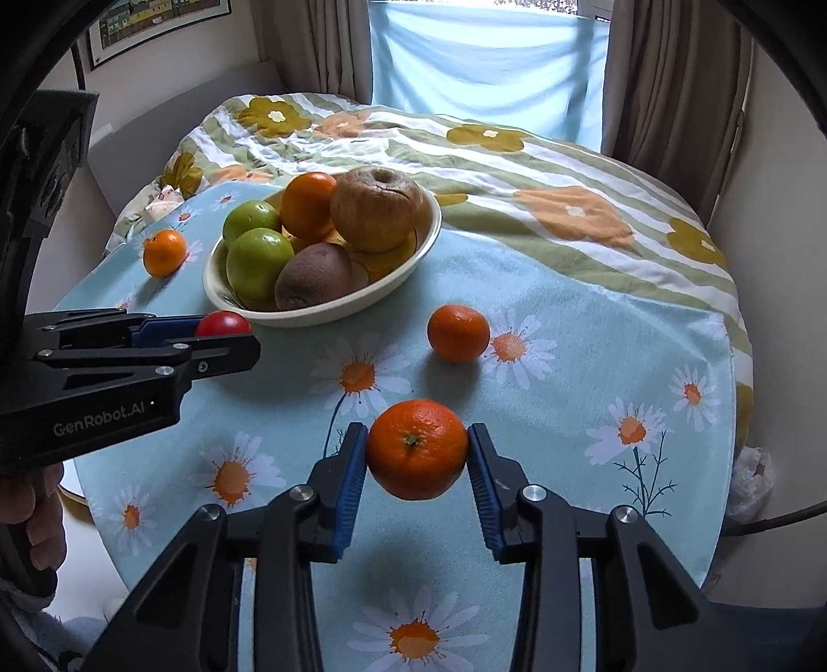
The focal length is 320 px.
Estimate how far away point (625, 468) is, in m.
0.15
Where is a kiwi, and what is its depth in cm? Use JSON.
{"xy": [317, 276], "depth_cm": 18.4}
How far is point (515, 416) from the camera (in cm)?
17.1
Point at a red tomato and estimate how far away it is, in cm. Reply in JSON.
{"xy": [222, 323], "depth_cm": 13.9}
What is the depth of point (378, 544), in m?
0.14
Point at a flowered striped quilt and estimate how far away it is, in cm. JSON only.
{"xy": [601, 223], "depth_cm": 56.0}
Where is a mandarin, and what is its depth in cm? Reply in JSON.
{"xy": [417, 442], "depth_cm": 10.2}
